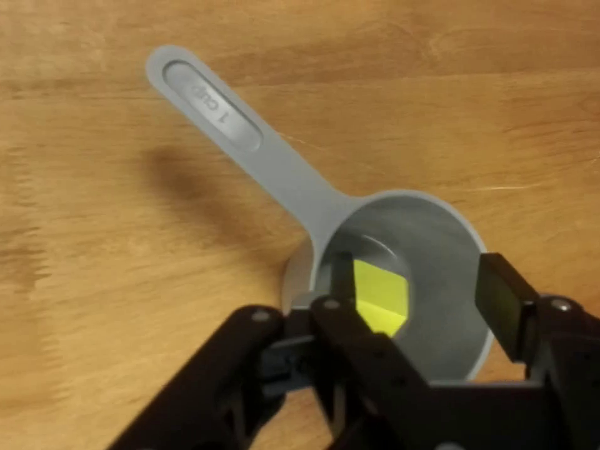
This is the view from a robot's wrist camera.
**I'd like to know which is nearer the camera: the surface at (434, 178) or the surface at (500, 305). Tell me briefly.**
The surface at (500, 305) is the nearer one.

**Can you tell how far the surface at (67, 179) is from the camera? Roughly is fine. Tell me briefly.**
Depth: 0.20 m.

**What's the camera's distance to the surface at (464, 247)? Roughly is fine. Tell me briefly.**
About 0.19 m.

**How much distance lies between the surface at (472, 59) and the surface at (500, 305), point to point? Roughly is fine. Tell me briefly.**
Roughly 0.19 m.

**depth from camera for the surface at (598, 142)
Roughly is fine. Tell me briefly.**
Roughly 0.31 m.

